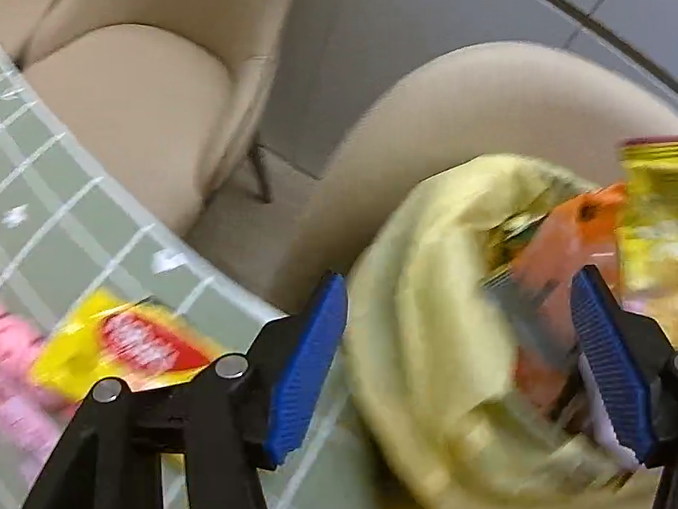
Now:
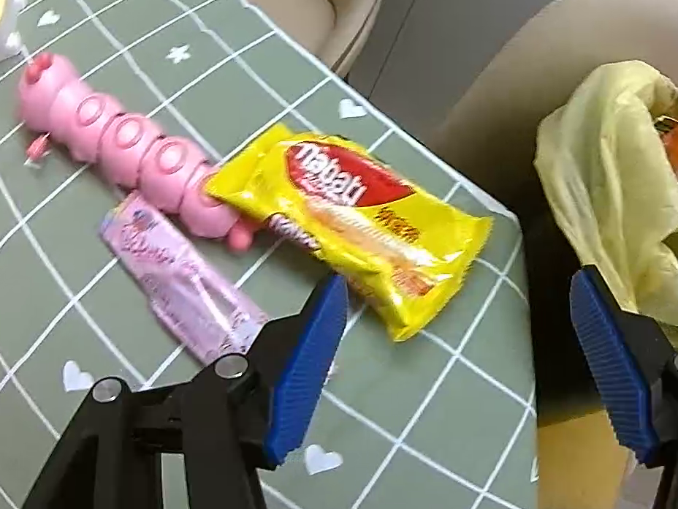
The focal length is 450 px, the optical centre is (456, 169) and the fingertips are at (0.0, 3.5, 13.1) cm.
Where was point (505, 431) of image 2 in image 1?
out of view
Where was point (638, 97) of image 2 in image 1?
[456, 224]
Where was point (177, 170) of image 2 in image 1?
[11, 354]
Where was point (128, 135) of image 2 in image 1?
out of view
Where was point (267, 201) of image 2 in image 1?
[82, 381]
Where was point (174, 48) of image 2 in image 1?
[13, 210]
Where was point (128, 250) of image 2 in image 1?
out of view
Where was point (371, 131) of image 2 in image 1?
[183, 285]
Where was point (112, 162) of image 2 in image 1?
out of view
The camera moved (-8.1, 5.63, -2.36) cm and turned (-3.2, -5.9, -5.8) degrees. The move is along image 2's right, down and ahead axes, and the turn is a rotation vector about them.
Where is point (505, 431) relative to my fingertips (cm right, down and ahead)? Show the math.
Match in image 1: out of view, so can't triangulate
Estimated depth: about 18.7 cm
Right of the camera: about 2.4 cm
Down from the camera: about 12.5 cm
Offset = (right, down, depth) - fingertips = (2.4, 12.5, 18.7) - (0.0, 3.5, 13.1) = (2.4, 9.0, 5.6) cm
Would the fingertips close on that exact spot? no
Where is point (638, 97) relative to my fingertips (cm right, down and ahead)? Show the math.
Match in image 1: (456, 224)
Lens distortion: too large to triangulate
Estimated depth: about 23.6 cm
Right of the camera: about 10.2 cm
Down from the camera: about -4.0 cm
Offset = (right, down, depth) - fingertips = (10.2, -4.0, 23.6) - (0.0, 3.5, 13.1) = (10.2, -7.5, 10.5) cm
Would the fingertips close on that exact spot? no
